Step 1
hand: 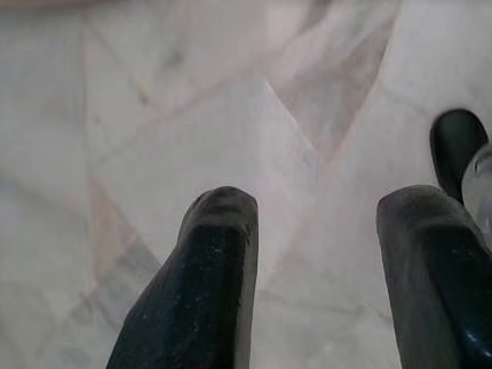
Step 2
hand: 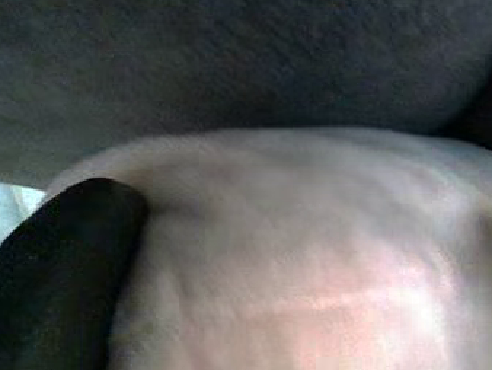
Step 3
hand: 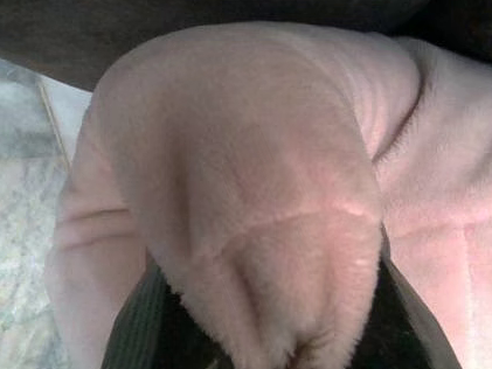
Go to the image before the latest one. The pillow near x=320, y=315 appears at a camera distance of 81 mm.
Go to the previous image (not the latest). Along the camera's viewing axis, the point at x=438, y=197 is 101 mm out.
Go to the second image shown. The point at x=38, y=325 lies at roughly 66 mm from the camera.
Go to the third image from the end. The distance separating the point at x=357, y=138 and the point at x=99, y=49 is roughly 396 mm.
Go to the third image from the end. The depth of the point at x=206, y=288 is 63 mm.
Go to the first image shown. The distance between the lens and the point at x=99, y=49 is 688 mm.
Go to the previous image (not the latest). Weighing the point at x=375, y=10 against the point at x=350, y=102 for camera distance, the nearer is the point at x=375, y=10.
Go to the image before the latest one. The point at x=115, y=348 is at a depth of 83 mm.
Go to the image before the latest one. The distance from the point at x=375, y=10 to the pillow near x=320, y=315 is 48 mm.
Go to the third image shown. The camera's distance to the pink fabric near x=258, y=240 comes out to 56 mm.
